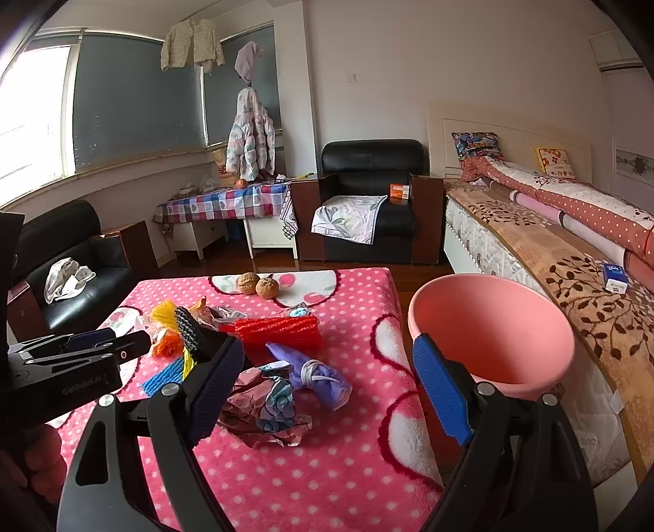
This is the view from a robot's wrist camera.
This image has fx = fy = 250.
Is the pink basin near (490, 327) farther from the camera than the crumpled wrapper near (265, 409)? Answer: Yes.
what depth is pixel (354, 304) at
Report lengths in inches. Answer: ~14.0 in.
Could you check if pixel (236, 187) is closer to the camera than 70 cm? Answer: No.
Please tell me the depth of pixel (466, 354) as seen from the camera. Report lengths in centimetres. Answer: ~37.0 cm.
